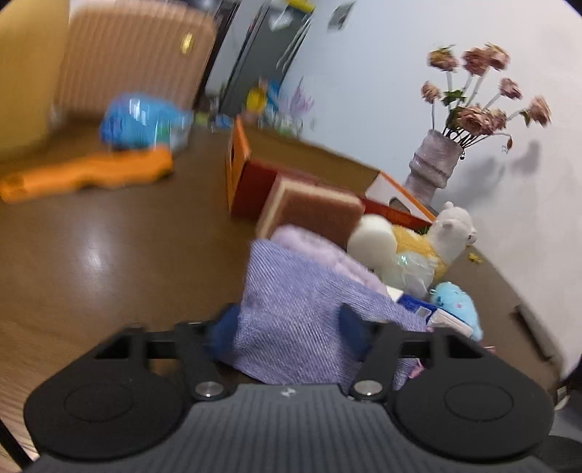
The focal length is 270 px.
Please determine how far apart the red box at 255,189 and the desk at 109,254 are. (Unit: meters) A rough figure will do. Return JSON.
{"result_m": 0.16}
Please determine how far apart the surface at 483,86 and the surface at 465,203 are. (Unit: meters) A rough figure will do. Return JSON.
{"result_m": 0.47}
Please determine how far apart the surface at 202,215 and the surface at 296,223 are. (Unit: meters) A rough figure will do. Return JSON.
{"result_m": 0.10}
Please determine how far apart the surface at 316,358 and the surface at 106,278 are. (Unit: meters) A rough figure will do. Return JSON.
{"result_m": 0.15}
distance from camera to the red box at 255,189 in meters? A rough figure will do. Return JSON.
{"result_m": 0.27}
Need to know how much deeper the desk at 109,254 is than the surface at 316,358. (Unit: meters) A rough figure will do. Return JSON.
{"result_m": 0.04}
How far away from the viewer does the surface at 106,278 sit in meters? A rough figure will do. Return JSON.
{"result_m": 0.16}
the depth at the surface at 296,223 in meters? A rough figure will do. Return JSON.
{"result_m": 0.26}
